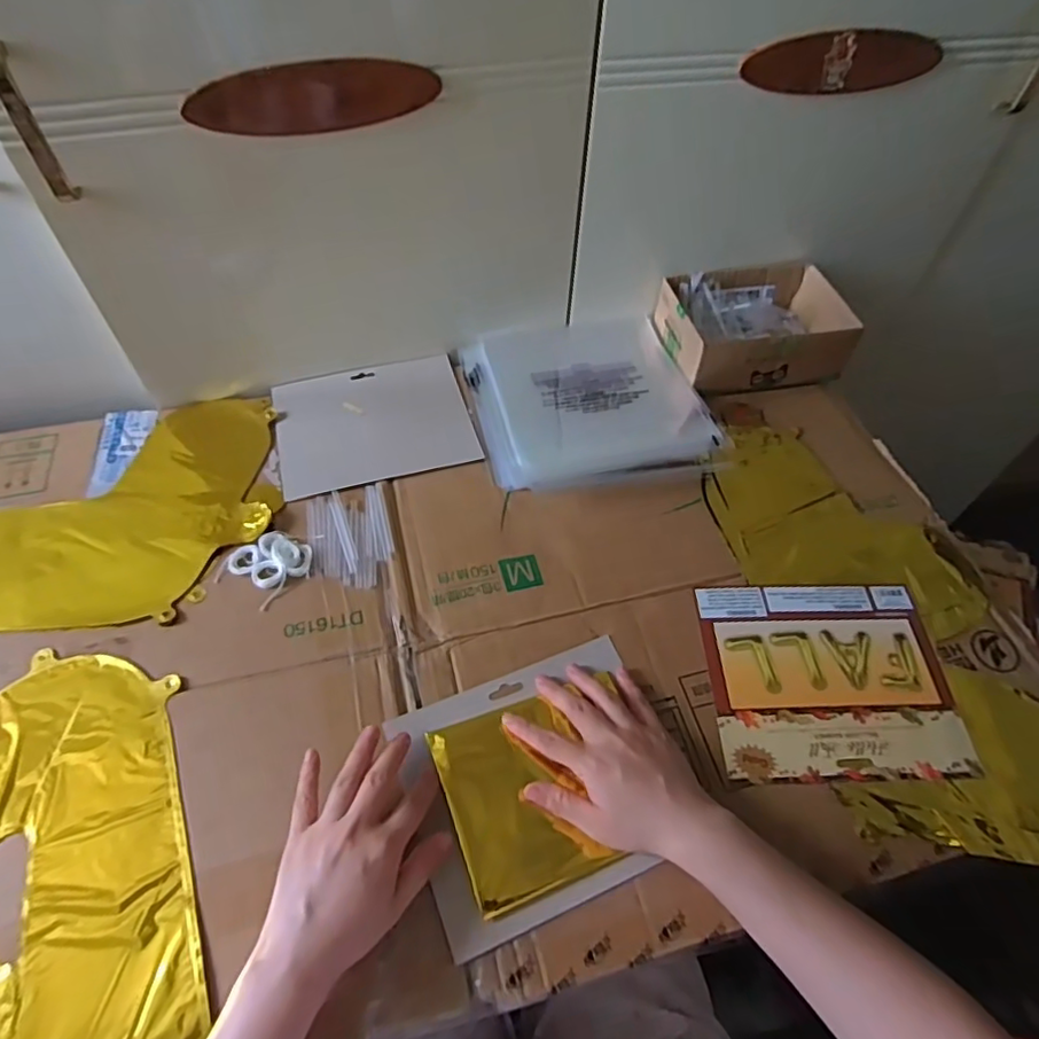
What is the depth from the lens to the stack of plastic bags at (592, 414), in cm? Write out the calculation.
Edge pixels: (479, 432), (700, 396)
True size parallel to the image plane ≈ 23.8 cm
Size in pixels = sqrt((700 - 479)^2 + (432 - 396)^2) = 224 px
Focal length ≈ 650 px
Depth = focal length * true size / size in pixels = 650 * 23.8 / 224 = 69.1 cm
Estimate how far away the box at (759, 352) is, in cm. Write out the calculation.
Edge pixels: (660, 339), (858, 318)
True size parallel to the image plane ≈ 22.4 cm
Size in pixels = sqrt((858 - 660)^2 + (339 - 318)^2) = 199 px
Depth = focal length * true size / size in pixels = 650 * 22.4 / 199 = 73.2 cm
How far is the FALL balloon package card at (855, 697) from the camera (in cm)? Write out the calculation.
Edge pixels: (694, 592), (981, 773)
True size parallel to the image plane ≈ 27.4 cm
Size in pixels = sqrt((981 - 694)^2 + (773 - 592)^2) = 339 px
Depth = focal length * true size / size in pixels = 650 * 27.4 / 339 = 52.5 cm
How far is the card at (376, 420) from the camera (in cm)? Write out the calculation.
Edge pixels: (276, 447), (467, 406)
True size parallel to the image plane ≈ 20.0 cm
Size in pixels = sqrt((467 - 276)^2 + (447 - 406)^2) = 195 px
Depth = focal length * true size / size in pixels = 650 * 20.0 / 195 = 66.7 cm
